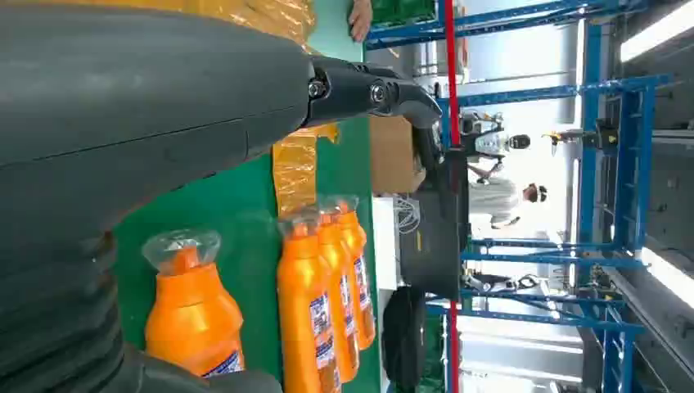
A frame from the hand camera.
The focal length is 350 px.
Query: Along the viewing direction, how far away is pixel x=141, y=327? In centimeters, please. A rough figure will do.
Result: 29 cm
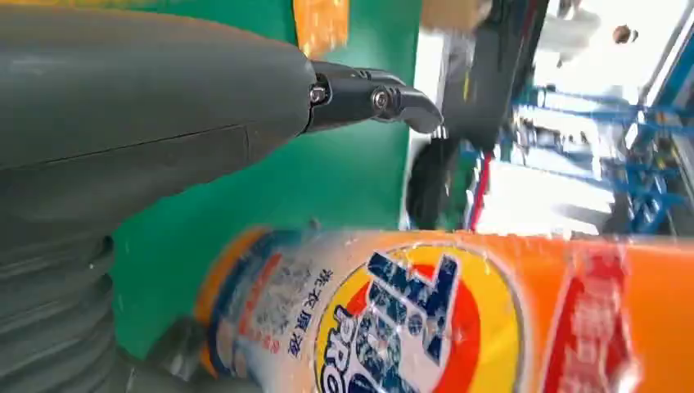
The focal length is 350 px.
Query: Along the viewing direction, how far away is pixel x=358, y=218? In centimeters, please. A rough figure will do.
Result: 74 cm
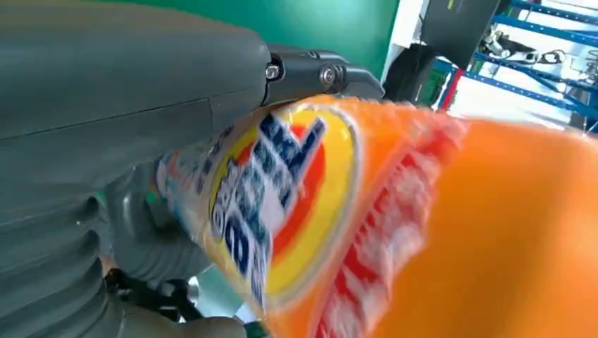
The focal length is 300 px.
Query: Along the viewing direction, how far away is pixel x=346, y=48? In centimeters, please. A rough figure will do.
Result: 60 cm
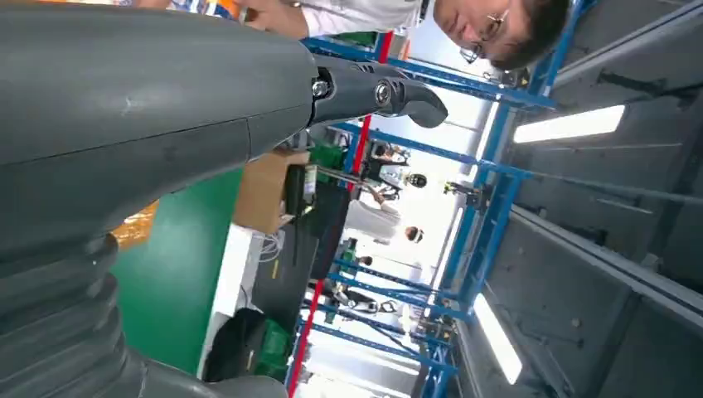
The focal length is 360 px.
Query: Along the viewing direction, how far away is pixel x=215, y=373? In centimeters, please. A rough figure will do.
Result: 97 cm
